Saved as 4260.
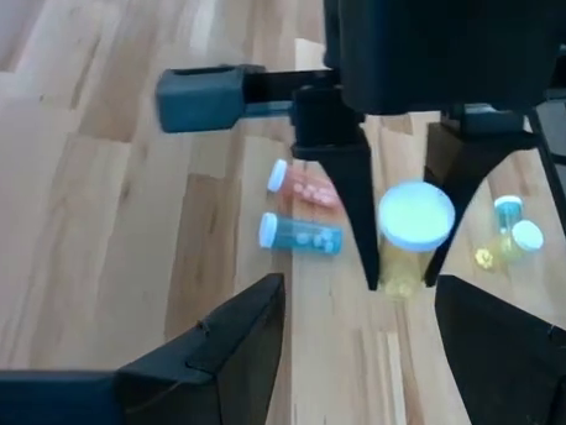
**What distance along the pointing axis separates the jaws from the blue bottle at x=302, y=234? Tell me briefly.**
About 7.8 inches along the axis.

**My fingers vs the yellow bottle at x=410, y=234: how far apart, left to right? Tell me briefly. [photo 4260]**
0.7 inches to the right, approximately.

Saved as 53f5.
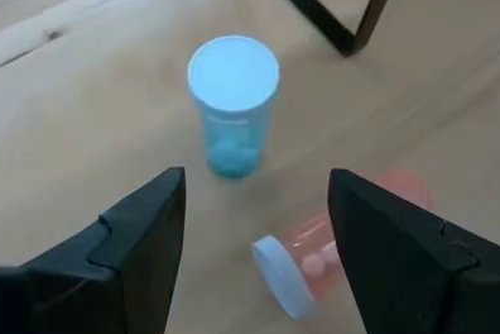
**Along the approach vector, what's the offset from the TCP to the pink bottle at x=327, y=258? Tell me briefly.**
Close to 1.1 inches.

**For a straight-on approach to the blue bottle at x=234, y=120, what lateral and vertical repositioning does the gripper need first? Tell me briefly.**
I'd say 0.3 inches to the left and 0.6 inches up.

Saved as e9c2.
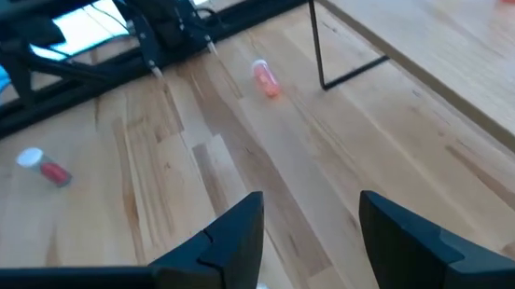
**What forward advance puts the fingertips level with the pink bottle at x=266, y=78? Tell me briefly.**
Roughly 14.4 inches ahead of the tips.

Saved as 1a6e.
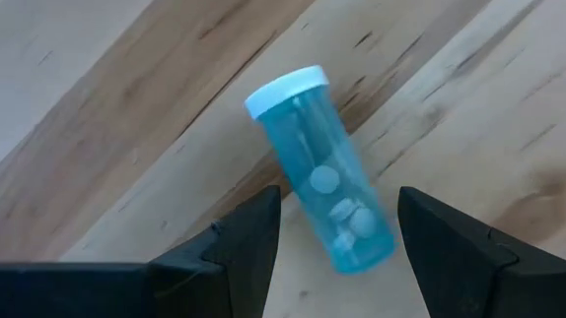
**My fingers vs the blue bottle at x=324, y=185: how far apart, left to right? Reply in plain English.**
0.3 inches to the left to line up with the blue bottle at x=324, y=185.

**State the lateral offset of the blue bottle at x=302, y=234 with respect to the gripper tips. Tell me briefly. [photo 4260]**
1.3 inches to the left, approximately.

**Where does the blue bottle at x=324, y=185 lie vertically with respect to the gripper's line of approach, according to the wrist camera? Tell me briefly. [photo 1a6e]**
Approximately 0.3 inches up.

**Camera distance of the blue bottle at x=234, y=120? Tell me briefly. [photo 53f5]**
It's roughly 4.6 inches from the lens.

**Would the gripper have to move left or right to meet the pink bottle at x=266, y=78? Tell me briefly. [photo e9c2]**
Looks like left.

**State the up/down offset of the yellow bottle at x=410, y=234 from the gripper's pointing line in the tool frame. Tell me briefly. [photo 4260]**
A correction of 0.2 inches up.

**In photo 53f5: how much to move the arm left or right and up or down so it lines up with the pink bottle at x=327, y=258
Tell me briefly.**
Move 1.1 inches to the right and 1.8 inches down.

